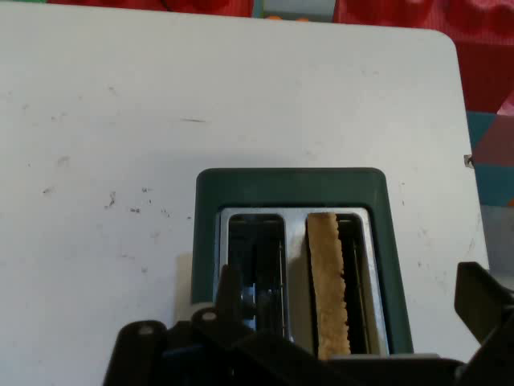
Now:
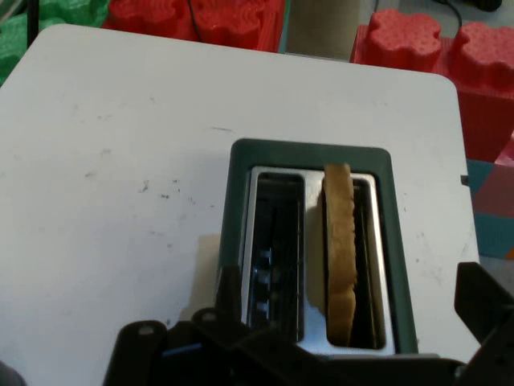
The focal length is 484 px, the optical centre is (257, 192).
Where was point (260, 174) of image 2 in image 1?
[232, 217]
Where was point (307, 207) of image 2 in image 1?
[290, 260]
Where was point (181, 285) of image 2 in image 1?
[160, 316]
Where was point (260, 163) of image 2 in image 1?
[231, 204]
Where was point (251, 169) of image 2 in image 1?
[221, 211]
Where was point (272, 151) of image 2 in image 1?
[245, 185]
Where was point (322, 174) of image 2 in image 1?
[305, 215]
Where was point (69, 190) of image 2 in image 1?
[26, 211]
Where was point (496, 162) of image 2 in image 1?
[499, 113]
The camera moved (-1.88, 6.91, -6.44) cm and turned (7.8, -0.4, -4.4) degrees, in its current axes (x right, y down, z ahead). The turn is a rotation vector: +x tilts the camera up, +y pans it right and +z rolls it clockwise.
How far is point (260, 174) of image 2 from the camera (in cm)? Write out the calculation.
In image 1: (232, 217)
Lens distortion: small
With the camera's turn undone = (232, 217) rotated by (-7.8, 0.4, 4.4) degrees = (231, 282)
Shift in y = 282 - 174 = 108 px
Pixels from centre = 282 - 192 = 90 px
Depth = (focal length * move down - pixels from centre * move ahead) / shift = (484 * 6.91 - 90 * (-6.44)) / 108 = (3344.44 - (-579.6)) / 108 = 3924.04 / 108 = 36.3 cm
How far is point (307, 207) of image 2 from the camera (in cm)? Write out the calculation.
In image 1: (290, 260)
Lens distortion: small
With the camera's turn undone = (290, 260) rotated by (-7.8, 0.4, 4.4) degrees = (286, 331)
Shift in y = 331 - 207 = 124 px
Pixels from centre = 331 - 192 = 139 px
Depth = (focal length * move down - pixels from centre * move ahead) / shift = (484 * 6.91 - 139 * (-6.44)) / 124 = (3344.44 - (-895.16)) / 124 = 4239.6 / 124 = 34.2 cm
